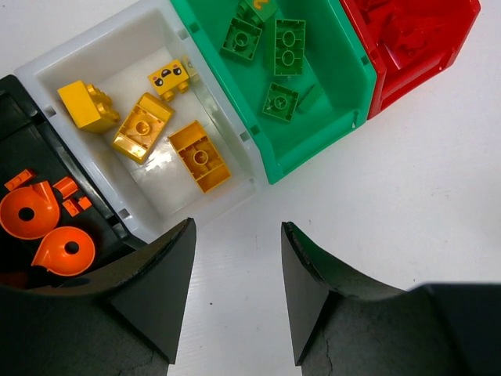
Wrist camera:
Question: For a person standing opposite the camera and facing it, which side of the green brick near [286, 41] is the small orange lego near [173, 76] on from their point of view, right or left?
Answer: right

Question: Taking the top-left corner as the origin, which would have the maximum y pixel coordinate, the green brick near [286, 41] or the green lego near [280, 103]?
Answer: the green lego

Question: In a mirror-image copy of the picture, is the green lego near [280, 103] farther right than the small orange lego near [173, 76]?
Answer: no

